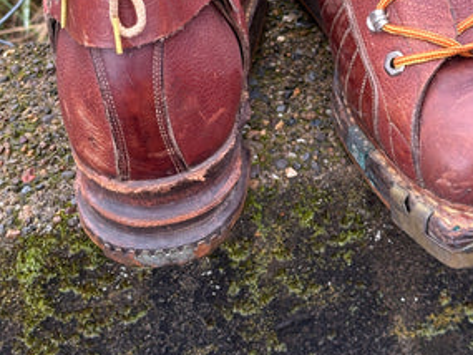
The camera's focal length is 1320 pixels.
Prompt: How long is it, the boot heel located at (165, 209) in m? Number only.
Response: 0.075

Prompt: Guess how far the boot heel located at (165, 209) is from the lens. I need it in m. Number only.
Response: 0.583

